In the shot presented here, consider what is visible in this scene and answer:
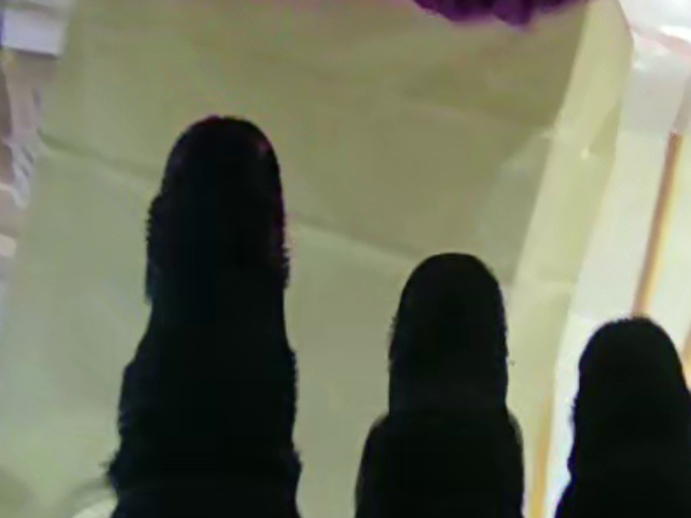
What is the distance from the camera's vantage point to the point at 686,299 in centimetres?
70.2

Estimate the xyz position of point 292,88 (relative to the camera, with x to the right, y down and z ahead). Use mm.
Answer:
(-18, -62, 349)

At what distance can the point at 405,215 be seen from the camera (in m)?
0.328

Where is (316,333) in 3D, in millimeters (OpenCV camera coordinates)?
(-9, 26, 337)

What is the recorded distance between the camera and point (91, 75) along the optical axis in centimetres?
38.8

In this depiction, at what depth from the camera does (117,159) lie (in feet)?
1.239

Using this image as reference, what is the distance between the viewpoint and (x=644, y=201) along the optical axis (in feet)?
2.342

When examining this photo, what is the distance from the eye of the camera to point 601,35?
331 mm

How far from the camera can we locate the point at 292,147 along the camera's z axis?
1.139ft

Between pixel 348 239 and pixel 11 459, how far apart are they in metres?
0.171

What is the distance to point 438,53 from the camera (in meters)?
0.329

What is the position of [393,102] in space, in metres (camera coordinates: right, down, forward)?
(0.018, -0.055, 0.334)

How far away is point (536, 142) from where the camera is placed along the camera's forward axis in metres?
0.313
